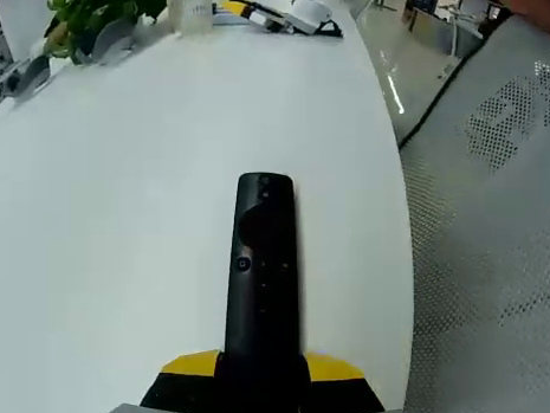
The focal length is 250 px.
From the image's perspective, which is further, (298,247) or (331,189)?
(331,189)

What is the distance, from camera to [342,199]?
0.580 feet

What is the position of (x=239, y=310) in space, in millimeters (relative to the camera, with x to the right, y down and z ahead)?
(-17, 49, 111)

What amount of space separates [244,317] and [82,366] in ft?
0.384

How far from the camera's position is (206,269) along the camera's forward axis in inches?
5.61

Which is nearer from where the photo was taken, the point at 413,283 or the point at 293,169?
the point at 413,283

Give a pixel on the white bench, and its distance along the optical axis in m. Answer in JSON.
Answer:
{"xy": [85, 220], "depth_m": 0.157}

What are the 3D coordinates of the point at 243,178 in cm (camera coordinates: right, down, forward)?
(-2.0, -1.8, 15.3)

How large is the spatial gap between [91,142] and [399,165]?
0.310 m

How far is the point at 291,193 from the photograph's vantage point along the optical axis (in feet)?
0.508

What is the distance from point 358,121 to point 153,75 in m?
0.286

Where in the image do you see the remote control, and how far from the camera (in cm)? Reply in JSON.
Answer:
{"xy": [261, 279], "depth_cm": 11.9}

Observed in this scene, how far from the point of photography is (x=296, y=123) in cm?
22.6

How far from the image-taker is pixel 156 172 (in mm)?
186

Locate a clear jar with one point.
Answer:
[189,5]

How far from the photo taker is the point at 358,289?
0.458 ft

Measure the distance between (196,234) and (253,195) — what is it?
47 mm

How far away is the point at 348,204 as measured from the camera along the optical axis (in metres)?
0.175

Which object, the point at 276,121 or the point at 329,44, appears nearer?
the point at 276,121

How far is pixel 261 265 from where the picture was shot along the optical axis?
0.404ft

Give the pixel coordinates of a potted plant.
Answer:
(103, 0)
